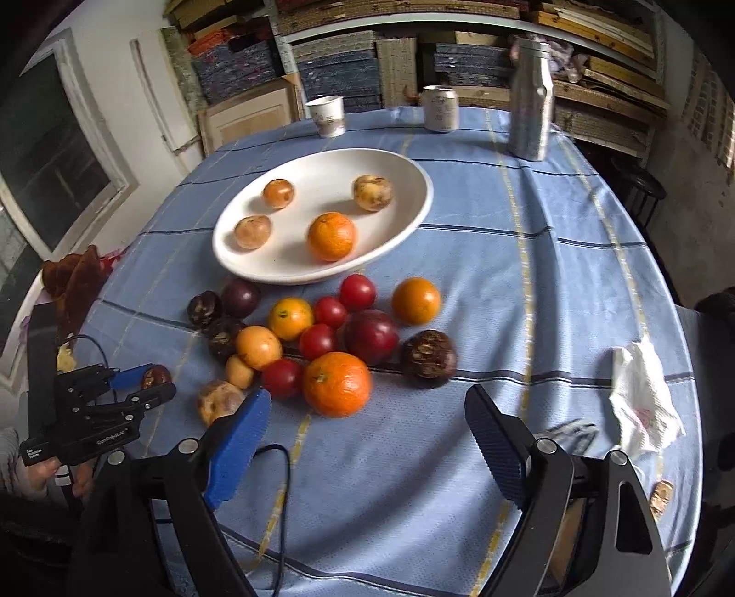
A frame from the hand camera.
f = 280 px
Sweeping across the image from its left edge, which of the can at (440, 102) or the paper cup at (327, 110) would the gripper draw level with first? Answer: The paper cup.
Measuring how far the paper cup at (327, 110) is from the can at (440, 102), with the tape's end hooked on the paper cup at (327, 110), which way does the tape run across the photo: left or right? Answer: Right.
